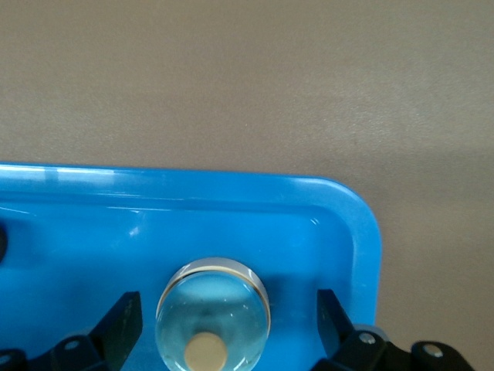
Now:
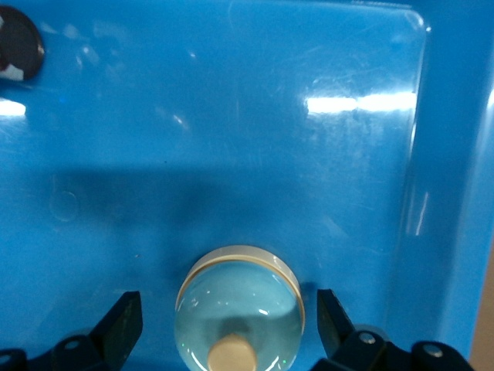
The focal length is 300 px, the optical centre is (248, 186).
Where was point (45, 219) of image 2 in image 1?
out of view
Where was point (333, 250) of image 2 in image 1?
out of view
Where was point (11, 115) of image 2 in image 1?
out of view
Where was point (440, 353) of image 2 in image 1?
on the gripper
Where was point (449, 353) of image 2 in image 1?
on the gripper
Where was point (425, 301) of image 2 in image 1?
out of view
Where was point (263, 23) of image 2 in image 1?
[188, 228]
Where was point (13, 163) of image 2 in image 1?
out of view
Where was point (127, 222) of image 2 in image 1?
out of view
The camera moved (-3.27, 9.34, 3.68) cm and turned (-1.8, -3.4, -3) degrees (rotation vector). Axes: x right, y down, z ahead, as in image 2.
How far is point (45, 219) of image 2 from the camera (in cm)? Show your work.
Match in image 1: out of view, so can't triangulate
Depth ≈ 15.9 cm
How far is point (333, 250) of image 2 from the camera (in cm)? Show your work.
Match in image 1: out of view, so can't triangulate
Depth ≈ 15.1 cm
